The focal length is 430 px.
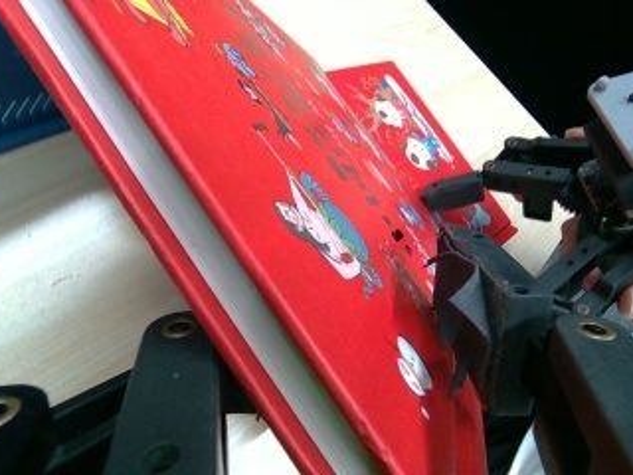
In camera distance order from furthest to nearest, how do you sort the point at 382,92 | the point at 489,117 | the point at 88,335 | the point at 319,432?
the point at 489,117
the point at 382,92
the point at 88,335
the point at 319,432

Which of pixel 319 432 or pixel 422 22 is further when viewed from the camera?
pixel 422 22

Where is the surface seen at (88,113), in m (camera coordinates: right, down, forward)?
(-0.035, -0.019, 0.067)

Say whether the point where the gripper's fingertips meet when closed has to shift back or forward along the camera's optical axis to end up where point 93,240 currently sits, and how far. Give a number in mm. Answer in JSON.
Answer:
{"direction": "forward", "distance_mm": 97}

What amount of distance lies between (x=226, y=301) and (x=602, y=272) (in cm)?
20.9

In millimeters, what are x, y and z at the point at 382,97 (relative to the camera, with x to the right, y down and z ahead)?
(51, -106, 326)

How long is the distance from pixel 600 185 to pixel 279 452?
0.214 meters

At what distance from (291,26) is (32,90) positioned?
22.5 centimetres

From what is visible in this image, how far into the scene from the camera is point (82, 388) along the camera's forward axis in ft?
0.592

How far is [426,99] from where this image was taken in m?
0.404

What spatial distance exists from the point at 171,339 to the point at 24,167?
191mm

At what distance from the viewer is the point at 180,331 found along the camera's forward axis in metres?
0.074

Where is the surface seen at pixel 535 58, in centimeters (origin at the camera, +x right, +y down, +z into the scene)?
(47.1, -38.6, 90.9)

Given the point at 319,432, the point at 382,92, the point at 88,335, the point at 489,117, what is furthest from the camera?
the point at 489,117

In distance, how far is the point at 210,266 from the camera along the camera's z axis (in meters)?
0.067

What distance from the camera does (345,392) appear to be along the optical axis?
63 millimetres

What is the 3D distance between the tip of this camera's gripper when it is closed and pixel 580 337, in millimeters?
55

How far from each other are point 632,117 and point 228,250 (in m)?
0.192

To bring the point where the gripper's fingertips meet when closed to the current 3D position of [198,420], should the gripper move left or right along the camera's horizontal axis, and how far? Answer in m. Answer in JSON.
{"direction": "left", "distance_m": 0.027}

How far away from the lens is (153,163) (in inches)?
2.67

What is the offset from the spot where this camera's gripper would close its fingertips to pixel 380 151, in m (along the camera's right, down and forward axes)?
(0.029, -0.062, 0.159)

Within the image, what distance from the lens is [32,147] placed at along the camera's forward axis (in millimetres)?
219

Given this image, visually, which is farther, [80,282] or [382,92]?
[382,92]

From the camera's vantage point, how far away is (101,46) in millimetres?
67

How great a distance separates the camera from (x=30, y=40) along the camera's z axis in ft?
0.217

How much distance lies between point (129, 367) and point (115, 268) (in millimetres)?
48

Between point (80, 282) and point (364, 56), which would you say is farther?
point (364, 56)
